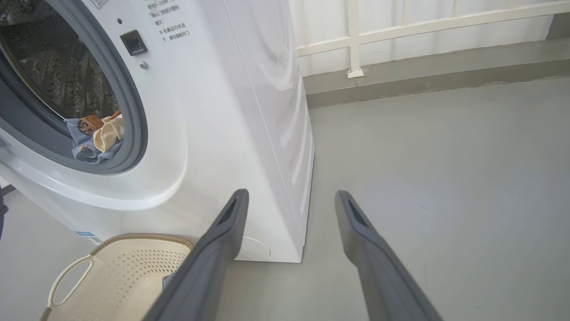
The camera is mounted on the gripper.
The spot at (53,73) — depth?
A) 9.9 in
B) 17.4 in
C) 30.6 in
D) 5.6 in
B) 17.4 in
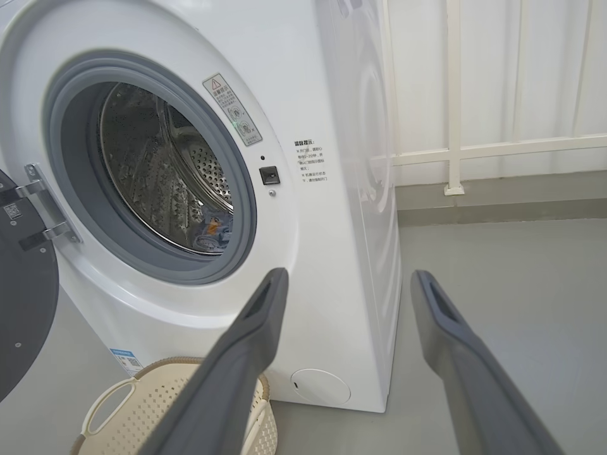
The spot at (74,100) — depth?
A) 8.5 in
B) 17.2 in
B) 17.2 in
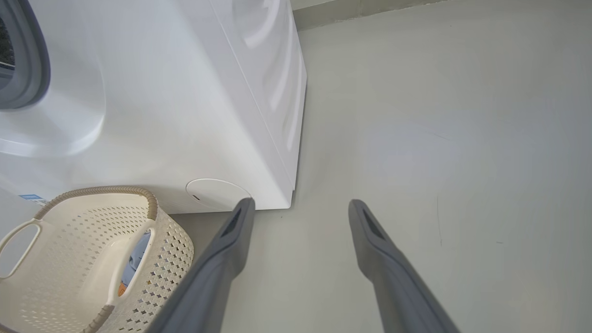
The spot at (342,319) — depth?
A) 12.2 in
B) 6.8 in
A) 12.2 in
